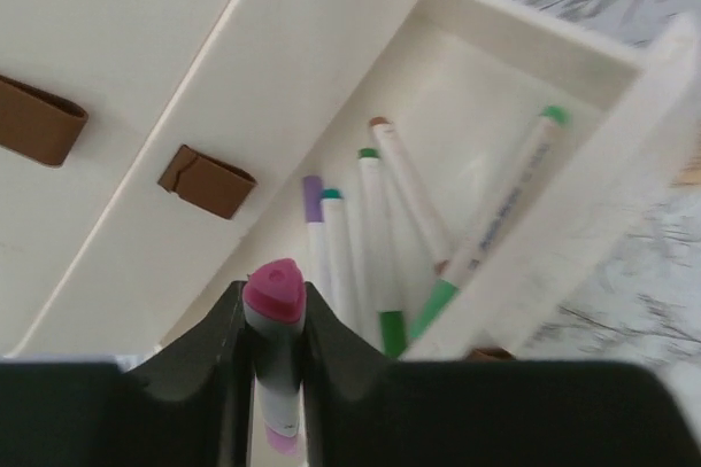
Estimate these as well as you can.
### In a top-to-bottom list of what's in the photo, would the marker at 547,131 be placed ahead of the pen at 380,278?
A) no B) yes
B) yes

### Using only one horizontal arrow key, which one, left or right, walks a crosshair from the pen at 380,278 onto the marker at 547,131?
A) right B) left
A) right

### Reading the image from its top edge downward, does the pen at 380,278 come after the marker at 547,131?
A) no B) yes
B) yes

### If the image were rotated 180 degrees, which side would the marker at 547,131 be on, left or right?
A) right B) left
B) left

